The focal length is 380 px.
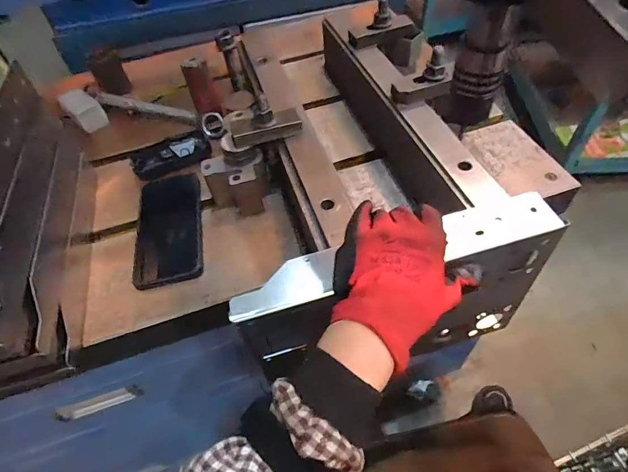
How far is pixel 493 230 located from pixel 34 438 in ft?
4.98

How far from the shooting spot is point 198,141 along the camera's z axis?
22.69 inches

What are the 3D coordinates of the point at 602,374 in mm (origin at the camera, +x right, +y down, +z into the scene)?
(814, 391, 1080)

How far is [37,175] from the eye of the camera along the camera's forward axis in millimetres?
405

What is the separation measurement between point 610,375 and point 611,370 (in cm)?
1.5

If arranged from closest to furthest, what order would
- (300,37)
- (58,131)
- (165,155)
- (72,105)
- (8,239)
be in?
1. (8,239)
2. (58,131)
3. (165,155)
4. (72,105)
5. (300,37)

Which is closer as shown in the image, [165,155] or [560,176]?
[560,176]

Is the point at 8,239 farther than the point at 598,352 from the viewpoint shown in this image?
No

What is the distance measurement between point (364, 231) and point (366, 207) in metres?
0.04

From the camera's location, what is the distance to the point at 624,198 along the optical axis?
5.075ft

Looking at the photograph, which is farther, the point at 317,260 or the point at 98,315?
the point at 98,315

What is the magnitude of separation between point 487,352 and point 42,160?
1.21 metres

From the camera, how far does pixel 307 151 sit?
1.426 ft

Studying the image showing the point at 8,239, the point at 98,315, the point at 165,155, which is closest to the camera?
the point at 8,239

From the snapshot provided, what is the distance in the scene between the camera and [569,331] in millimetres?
1127

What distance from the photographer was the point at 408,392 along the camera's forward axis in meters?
1.00

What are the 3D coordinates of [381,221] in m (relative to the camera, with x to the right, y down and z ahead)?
(0.059, -0.013, 0.334)

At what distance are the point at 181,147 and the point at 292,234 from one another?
0.23 meters

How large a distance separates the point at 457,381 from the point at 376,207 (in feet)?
2.69

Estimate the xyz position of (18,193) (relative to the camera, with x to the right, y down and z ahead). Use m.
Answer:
(-0.283, -0.041, 0.368)

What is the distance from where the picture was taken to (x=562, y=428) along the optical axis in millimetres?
1071

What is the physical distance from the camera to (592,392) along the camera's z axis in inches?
42.26

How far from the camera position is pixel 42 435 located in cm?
124.4
